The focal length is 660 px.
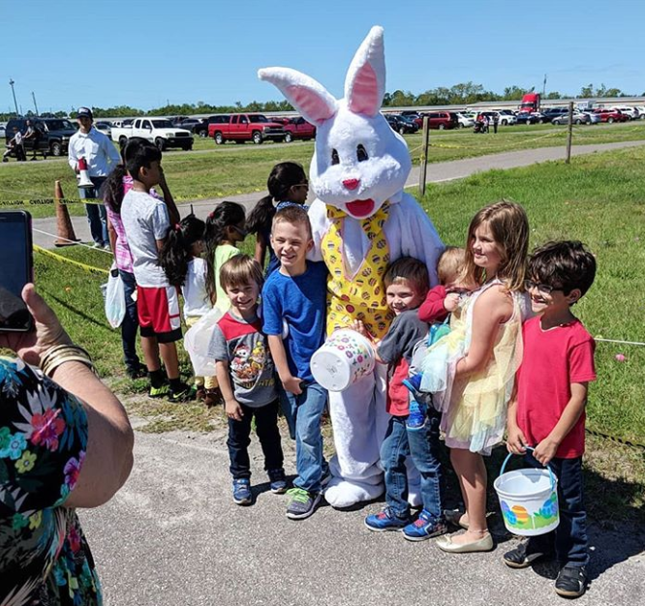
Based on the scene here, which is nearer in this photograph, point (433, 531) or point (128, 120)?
point (433, 531)

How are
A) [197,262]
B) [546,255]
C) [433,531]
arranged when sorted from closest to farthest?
[546,255] < [433,531] < [197,262]

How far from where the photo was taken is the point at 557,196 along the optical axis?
12508 mm

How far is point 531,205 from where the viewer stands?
1158 cm

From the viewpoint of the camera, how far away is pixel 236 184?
1805 centimetres

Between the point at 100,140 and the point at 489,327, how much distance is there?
889cm

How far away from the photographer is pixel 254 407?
372cm

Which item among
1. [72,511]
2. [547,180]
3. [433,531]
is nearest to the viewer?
[72,511]

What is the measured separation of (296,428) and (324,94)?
1.79 metres

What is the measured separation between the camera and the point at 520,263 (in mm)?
2906

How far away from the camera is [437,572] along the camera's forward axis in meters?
3.04

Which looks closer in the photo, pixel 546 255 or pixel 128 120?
pixel 546 255

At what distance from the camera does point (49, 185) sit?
2003 centimetres

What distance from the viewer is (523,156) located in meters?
22.9

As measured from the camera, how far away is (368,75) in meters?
3.23

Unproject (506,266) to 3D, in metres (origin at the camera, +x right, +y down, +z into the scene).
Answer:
(0.81, -0.16, 2.94)

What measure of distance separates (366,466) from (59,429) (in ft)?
8.62

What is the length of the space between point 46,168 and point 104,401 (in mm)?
26079

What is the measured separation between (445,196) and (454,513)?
11189 mm

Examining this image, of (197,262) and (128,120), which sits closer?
(197,262)

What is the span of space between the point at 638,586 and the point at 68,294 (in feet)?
23.0

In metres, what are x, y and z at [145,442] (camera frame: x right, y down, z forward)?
(-1.19, 0.94, 4.48)

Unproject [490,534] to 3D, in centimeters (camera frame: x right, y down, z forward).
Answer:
(82, 113, 323)
